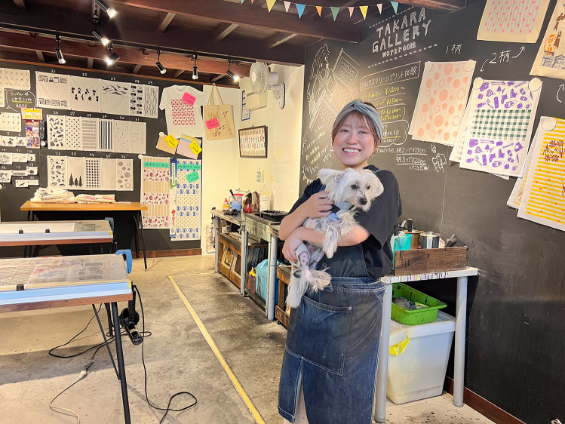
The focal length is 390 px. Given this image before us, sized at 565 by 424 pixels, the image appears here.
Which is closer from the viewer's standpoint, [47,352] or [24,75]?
[47,352]

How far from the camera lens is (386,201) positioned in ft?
4.30

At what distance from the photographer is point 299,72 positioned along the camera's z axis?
447 centimetres

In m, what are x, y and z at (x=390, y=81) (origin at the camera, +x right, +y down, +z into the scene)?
(0.84, -1.02, 3.03)

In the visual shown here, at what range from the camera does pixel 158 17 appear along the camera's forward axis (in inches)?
147

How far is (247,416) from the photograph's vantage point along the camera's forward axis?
89.5 inches

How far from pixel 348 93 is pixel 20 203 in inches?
183

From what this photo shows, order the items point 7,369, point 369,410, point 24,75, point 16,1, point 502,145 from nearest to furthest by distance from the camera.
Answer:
1. point 369,410
2. point 502,145
3. point 7,369
4. point 16,1
5. point 24,75

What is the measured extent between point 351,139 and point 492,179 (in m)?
1.34

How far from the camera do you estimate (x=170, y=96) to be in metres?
5.90

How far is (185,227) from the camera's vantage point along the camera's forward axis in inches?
244

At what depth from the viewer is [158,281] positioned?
190 inches

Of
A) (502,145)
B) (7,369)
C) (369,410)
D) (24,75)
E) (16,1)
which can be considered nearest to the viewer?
(369,410)

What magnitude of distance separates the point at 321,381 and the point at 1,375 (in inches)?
97.2

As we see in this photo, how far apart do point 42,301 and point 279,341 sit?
1990 millimetres

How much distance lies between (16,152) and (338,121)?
17.8 ft

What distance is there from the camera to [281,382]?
147 cm

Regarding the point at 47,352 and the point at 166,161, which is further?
the point at 166,161

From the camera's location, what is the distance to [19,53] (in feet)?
16.7

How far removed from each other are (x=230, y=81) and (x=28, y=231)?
3.93m

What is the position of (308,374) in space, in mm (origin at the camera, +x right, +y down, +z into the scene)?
(93, 591, 1413)

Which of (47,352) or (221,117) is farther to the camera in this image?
(221,117)

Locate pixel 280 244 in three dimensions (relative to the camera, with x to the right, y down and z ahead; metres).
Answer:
(-0.02, 0.32, 3.91)
